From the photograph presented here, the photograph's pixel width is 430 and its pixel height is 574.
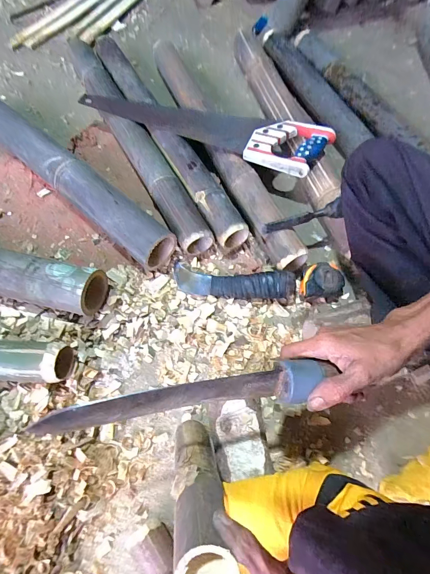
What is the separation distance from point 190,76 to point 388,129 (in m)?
0.452

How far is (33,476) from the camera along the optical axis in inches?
15.98

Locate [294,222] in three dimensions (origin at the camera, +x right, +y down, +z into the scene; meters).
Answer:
(0.131, -0.107, 0.526)

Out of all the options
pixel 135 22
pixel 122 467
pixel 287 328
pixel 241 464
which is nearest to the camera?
pixel 241 464

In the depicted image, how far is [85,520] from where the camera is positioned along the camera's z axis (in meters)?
0.405

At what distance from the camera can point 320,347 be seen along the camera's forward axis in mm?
308

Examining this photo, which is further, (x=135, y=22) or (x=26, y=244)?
(x=135, y=22)

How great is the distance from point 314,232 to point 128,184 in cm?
37.8

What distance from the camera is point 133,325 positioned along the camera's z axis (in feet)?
1.682

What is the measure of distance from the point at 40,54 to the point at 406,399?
1.144 metres

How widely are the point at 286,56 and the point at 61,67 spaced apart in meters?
0.568

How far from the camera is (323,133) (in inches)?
22.94

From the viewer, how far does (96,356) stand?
0.498m

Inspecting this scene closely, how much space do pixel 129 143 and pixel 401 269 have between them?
53.1cm

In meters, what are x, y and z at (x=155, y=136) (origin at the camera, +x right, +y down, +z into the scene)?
(-0.118, -0.299, 0.631)

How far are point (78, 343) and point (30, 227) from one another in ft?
0.848

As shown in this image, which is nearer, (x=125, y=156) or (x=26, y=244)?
(x=26, y=244)

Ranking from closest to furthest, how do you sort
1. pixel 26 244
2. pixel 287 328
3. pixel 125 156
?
1. pixel 287 328
2. pixel 26 244
3. pixel 125 156

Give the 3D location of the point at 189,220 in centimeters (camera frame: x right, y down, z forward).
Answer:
(-4.4, -11.2, 54.1)

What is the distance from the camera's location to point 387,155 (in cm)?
40.4

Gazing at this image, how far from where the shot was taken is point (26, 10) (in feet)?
3.081

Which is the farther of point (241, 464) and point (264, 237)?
point (264, 237)

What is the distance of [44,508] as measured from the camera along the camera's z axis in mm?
397
